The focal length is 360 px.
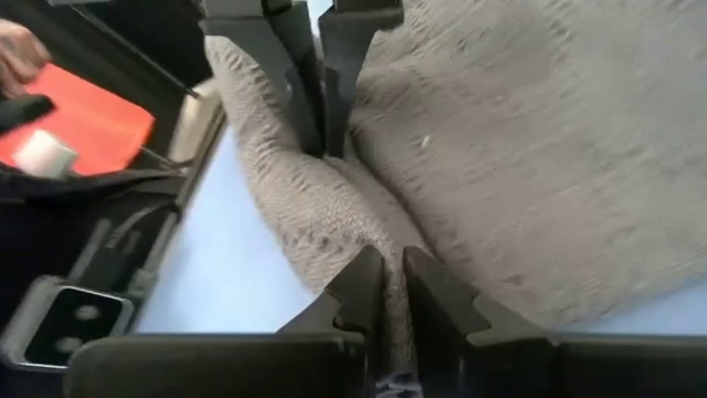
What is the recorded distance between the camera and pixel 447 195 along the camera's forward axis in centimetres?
15.5

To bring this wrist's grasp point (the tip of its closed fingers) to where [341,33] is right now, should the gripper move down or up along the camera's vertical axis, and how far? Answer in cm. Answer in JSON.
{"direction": "up", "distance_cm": 7.0}

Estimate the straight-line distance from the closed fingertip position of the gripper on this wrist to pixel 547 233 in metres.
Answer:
0.066

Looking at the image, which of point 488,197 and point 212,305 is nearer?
point 488,197

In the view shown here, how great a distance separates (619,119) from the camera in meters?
0.138

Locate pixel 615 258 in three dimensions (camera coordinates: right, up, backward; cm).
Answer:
(8.9, -2.0, -12.1)

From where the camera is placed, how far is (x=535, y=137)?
0.150 m

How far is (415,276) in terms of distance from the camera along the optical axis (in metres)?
0.087

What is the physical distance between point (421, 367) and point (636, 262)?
0.086 meters

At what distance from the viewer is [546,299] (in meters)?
0.124

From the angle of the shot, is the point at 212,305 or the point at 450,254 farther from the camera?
the point at 212,305

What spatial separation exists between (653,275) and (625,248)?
0.036ft

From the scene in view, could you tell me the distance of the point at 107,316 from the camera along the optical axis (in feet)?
0.740

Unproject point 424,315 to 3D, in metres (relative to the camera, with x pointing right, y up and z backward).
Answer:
(0.017, -0.027, -0.084)

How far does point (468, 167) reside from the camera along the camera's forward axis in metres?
0.157

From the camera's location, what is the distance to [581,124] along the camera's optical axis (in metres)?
0.144

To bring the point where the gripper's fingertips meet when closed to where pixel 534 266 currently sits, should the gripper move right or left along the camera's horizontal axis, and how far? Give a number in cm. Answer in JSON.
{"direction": "right", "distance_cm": 5.5}

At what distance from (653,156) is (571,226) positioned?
0.125 ft

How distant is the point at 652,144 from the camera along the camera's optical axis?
0.424 ft

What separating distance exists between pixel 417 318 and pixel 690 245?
0.097 meters

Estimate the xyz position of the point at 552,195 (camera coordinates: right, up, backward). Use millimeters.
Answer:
(77, 2, -137)

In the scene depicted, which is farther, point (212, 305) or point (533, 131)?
point (212, 305)

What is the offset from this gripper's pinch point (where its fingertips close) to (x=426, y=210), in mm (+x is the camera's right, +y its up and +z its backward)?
(22, 14, -48)

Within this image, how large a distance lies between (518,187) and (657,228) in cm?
4.6

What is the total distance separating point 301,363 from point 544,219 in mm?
127
